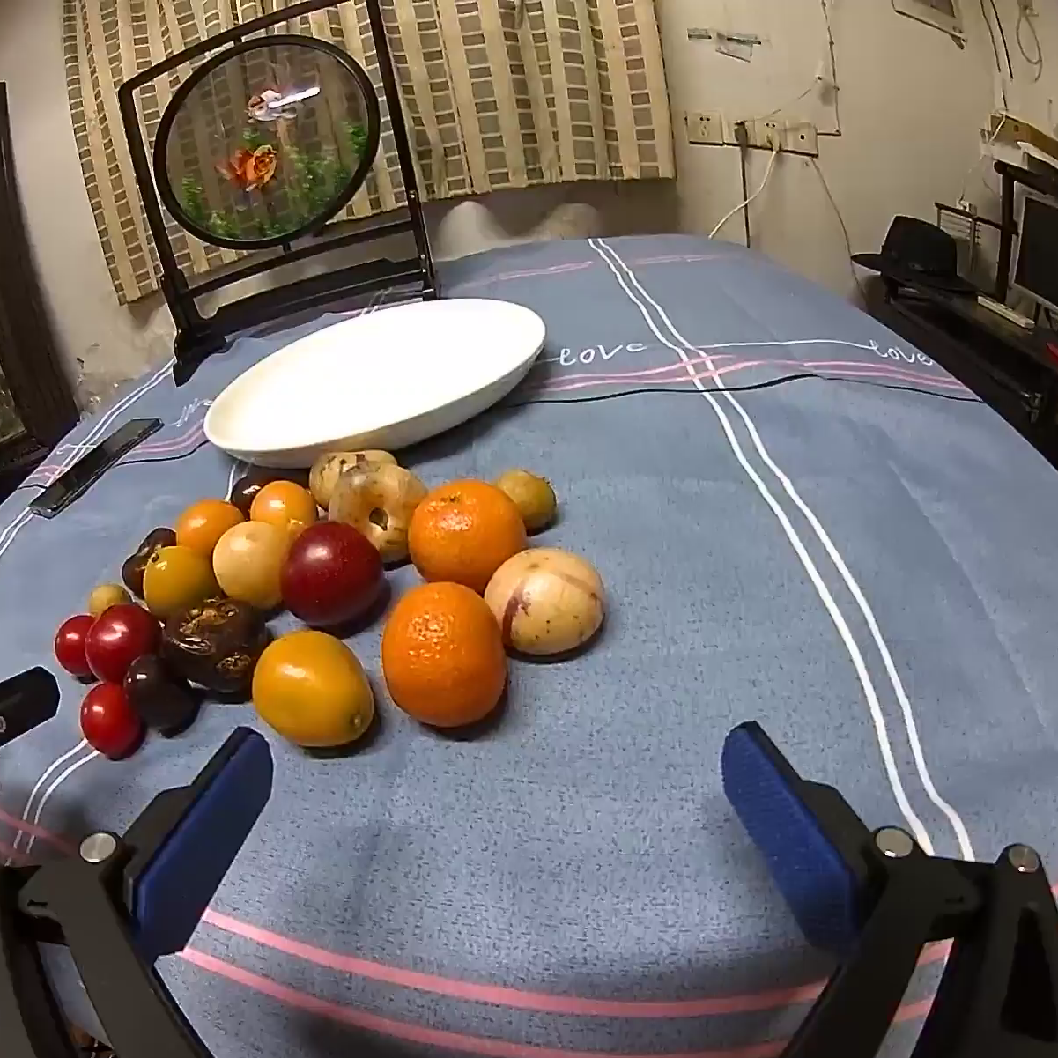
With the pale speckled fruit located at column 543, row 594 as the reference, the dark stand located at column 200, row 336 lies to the left in the picture.
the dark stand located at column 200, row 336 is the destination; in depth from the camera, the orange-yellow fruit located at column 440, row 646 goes farther
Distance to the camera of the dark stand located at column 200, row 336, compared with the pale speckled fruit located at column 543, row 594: farther.
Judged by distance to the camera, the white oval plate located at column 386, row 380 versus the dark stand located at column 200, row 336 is closer.
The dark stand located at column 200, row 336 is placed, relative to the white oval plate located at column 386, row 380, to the left in this shot.
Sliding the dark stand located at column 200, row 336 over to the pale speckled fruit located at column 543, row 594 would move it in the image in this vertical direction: down.
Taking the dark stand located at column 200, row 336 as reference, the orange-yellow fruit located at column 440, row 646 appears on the right side in the photo.
